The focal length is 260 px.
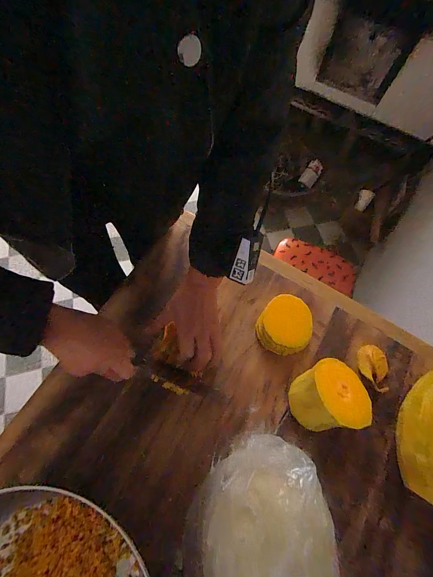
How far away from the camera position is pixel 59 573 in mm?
313

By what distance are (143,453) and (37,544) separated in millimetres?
152

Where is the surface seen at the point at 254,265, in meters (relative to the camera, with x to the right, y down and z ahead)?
(0.051, -0.031, 0.345)

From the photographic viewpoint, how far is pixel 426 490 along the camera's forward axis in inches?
12.08

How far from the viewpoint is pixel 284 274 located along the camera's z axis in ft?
1.59

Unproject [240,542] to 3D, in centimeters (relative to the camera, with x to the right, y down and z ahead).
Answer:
(2.7, 27.9, 29.0)

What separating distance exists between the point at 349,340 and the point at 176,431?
32.1 centimetres

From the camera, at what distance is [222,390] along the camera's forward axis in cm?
41.4

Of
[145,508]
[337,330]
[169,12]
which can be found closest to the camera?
[169,12]

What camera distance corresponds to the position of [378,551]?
350 millimetres

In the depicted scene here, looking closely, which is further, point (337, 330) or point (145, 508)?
point (337, 330)

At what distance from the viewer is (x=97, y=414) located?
400mm

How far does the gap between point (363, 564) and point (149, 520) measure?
28.8 cm

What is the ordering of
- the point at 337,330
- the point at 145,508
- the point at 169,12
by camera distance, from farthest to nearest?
the point at 337,330
the point at 145,508
the point at 169,12

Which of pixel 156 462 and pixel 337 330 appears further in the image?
pixel 337 330

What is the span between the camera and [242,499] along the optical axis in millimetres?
317

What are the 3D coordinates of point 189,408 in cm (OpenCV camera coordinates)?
(-4.0, 18.4, 40.2)

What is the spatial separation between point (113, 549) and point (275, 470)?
22.7 centimetres

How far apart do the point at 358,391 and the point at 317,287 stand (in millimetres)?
182

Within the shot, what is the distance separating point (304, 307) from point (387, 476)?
26.6 centimetres

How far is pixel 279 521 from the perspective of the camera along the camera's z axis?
0.957ft

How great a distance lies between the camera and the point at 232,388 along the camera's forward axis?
0.42 metres

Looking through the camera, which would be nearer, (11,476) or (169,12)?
(169,12)
